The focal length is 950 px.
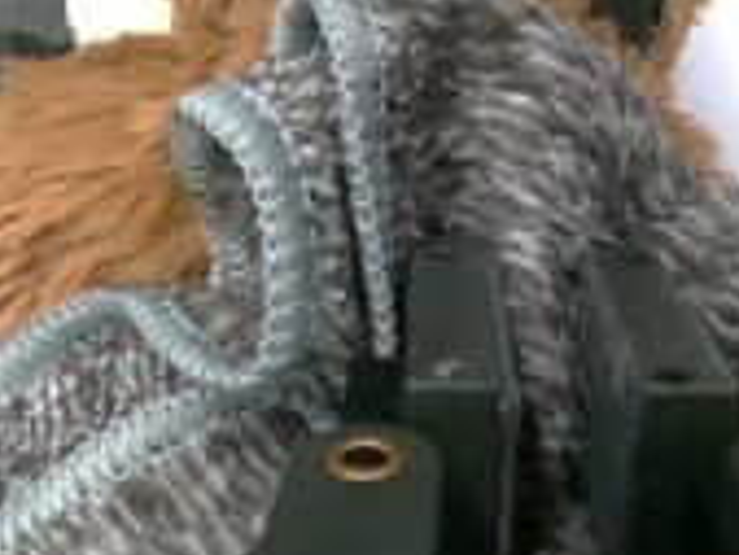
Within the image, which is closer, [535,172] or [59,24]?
[535,172]

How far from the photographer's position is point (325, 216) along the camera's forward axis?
0.312 feet

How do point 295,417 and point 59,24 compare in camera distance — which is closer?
point 295,417

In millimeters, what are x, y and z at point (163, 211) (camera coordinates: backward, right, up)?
(-137, -29, 9)

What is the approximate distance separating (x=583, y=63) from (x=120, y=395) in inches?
2.56

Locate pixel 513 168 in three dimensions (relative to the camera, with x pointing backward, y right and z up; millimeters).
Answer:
(-105, 16, 12)

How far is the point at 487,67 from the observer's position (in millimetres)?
109

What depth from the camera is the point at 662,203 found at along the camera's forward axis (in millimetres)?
111

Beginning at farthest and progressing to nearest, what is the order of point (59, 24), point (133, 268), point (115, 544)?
point (59, 24), point (133, 268), point (115, 544)

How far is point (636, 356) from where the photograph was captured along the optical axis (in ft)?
0.250

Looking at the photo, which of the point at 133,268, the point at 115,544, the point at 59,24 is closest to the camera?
the point at 115,544

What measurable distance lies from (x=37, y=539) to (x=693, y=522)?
5.7 cm

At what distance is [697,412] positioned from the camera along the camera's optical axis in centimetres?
7.2

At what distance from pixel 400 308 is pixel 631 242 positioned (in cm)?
3.2

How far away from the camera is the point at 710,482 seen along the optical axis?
0.072 meters

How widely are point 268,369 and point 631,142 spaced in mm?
52

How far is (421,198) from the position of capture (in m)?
0.106

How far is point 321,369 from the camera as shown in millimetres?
94

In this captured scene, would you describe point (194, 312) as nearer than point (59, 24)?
Yes

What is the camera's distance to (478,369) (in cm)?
7.6

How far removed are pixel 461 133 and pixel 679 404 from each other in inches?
1.80

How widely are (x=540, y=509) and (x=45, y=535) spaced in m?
0.045

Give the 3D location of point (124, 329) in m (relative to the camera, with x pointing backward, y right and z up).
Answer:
(-0.104, -0.026, -0.005)
